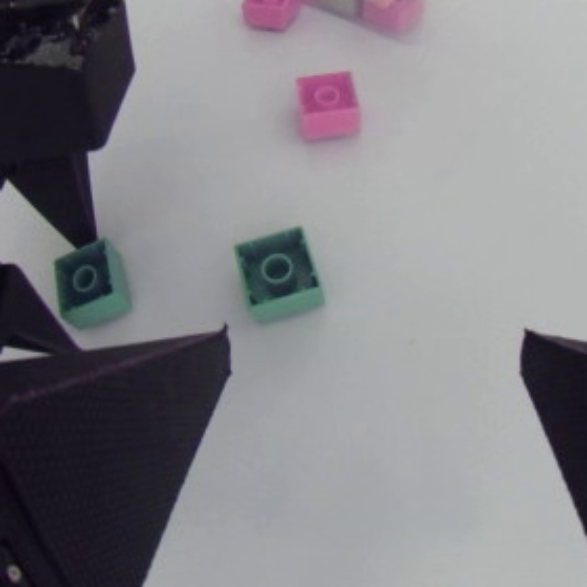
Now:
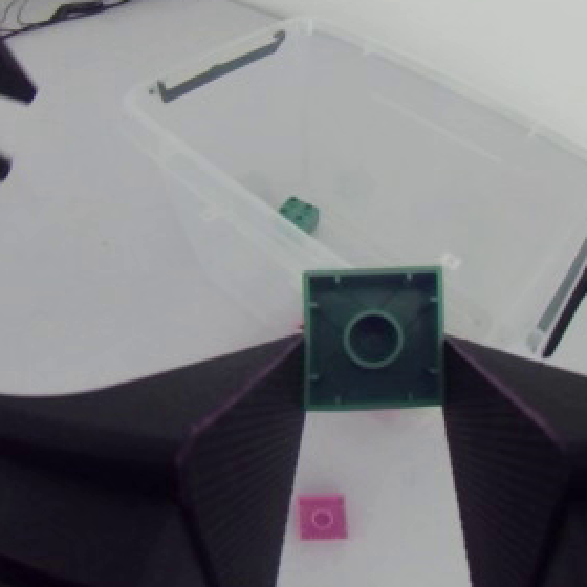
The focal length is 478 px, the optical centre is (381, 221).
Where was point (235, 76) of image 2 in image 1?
out of view
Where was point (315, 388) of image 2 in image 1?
on the gripper
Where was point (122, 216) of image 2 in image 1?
out of view
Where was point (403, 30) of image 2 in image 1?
out of view
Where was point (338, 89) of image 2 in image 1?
out of view
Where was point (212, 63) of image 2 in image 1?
out of view
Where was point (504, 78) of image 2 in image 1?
out of view
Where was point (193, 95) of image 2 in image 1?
out of view
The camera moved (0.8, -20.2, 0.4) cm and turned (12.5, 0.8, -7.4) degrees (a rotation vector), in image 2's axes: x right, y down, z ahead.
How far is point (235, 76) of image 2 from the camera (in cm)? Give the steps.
In image 1: out of view, so can't triangulate
Depth by eye ~ 33.8 cm
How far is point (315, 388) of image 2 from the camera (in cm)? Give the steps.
In image 1: it moves with the camera, so can't triangulate
Depth by eye ~ 10.3 cm
